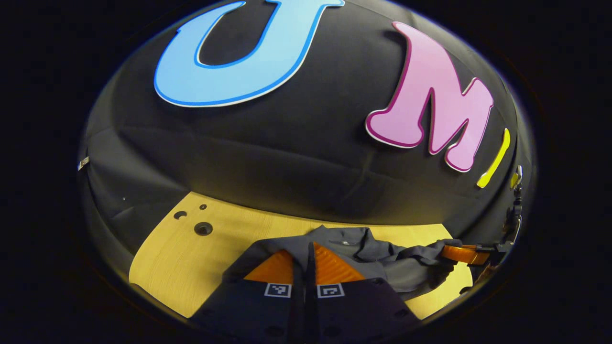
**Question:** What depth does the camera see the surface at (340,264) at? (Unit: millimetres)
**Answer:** 92 mm

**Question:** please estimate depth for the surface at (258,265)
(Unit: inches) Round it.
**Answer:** 3 in

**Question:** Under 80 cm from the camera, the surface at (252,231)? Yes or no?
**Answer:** yes

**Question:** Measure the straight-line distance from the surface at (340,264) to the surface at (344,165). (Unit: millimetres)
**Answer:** 203 mm

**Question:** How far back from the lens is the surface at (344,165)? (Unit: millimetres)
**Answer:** 266 mm

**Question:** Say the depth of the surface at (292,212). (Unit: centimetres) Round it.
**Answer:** 40 cm

